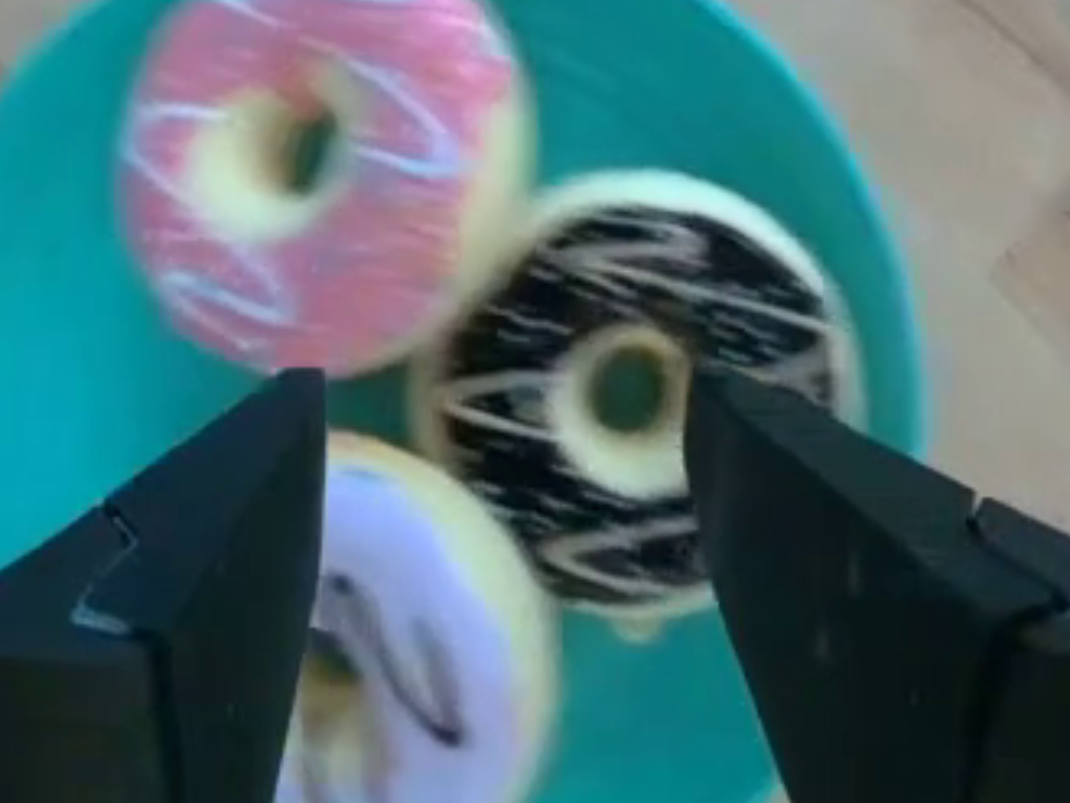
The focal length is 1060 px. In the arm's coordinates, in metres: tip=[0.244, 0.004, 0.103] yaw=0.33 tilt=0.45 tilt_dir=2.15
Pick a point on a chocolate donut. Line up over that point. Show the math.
Chocolate donut: at (635, 398)
Going straight down, the gripper lands at: (539, 384)
Offset right in the image ≈ 0.017 m
Offset up in the image ≈ -0.003 m
Image right, in the arm's axes = (cos(yaw), sin(yaw)) = (cos(0.33), sin(0.33)) = (0.946, 0.324)
Image up, in the arm's axes = (-sin(yaw), cos(yaw)) = (-0.324, 0.946)
Move = offset right × image right + offset up × image up = 0.017 × (0.946, 0.324) + (-0.003) × (-0.324, 0.946) = (0.017, 0.003) m
Goal = tip + move = (0.244, 0.004) + (0.017, 0.003) = (0.261, 0.007) m
Length of the move = √(0.017² + 0.003²) = 0.017 m
Lined up already (within 0.02 m)? 0.017 < 0.02, so yes
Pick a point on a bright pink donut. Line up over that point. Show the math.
Bright pink donut: at (320, 151)
Going straight down, the gripper lands at: (539, 384)
Offset right in the image ≈ -0.040 m
Offset up in the image ≈ 0.042 m
Image right, in the arm's axes = (cos(yaw), sin(yaw)) = (cos(0.33), sin(0.33)) = (0.946, 0.324)
Image up, in the arm's axes = (-sin(yaw), cos(yaw)) = (-0.324, 0.946)
Move = offset right × image right + offset up × image up = -0.040 × (0.946, 0.324) + 0.042 × (-0.324, 0.946) = (-0.051, 0.027) m
Goal = tip + move = (0.244, 0.004) + (-0.051, 0.027) = (0.193, 0.031) m
Length of the move = √((-0.051)² + 0.027²) = 0.058 m
Lined up already (within 0.02 m)? 0.058 ≥ 0.02, so no
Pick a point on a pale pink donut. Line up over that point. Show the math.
Pale pink donut: at (408, 645)
Going straight down, the gripper lands at: (539, 384)
Offset right in the image ≈ -0.022 m
Offset up in the image ≈ -0.041 m
Image right, in the arm's axes = (cos(yaw), sin(yaw)) = (cos(0.33), sin(0.33)) = (0.946, 0.324)
Image up, in the arm's axes = (-sin(yaw), cos(yaw)) = (-0.324, 0.946)
Move = offset right × image right + offset up × image up = -0.022 × (0.946, 0.324) + (-0.041) × (-0.324, 0.946) = (-0.008, -0.046) m
Goal = tip + move = (0.244, 0.004) + (-0.008, -0.046) = (0.236, -0.042) m
Length of the move = √((-0.008)² + (-0.046)²) = 0.047 m
Lined up already (within 0.02 m)? 0.047 ≥ 0.02, so no
